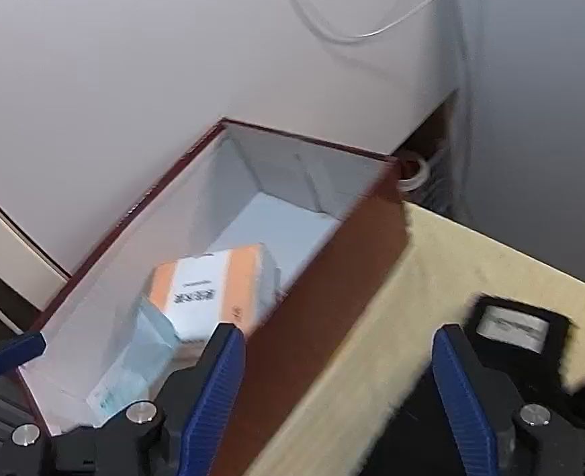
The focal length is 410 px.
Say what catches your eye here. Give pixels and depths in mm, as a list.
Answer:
- box (322,316): 273 mm
- black gloves (416,464): 208 mm

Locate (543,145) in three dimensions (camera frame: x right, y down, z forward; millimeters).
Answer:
(405, -150, 574)

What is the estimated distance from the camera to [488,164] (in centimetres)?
70.3

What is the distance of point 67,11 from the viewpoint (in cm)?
23.8

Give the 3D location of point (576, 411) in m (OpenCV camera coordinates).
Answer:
(0.159, 0.102, 0.181)

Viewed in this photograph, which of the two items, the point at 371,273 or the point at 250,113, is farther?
the point at 250,113

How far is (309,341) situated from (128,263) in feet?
0.614

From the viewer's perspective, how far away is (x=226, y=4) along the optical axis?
0.321 meters

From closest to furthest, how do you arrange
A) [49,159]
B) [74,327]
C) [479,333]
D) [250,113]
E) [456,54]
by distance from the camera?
[479,333] → [49,159] → [74,327] → [250,113] → [456,54]

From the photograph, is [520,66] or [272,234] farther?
[520,66]

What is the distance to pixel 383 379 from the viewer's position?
0.908ft

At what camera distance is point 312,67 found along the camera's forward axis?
420 millimetres

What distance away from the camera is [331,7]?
394mm

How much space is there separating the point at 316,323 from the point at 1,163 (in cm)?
26.4

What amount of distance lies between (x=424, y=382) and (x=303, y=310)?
3.55 inches

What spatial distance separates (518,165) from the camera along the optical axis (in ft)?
2.121

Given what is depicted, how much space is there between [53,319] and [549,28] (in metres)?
0.661

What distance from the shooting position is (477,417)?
0.242 ft
